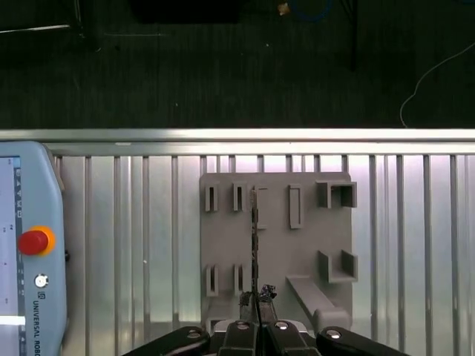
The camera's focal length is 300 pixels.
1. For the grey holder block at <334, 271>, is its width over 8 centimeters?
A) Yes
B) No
B
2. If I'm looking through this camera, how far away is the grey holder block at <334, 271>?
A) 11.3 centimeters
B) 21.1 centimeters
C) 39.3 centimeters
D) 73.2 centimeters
C
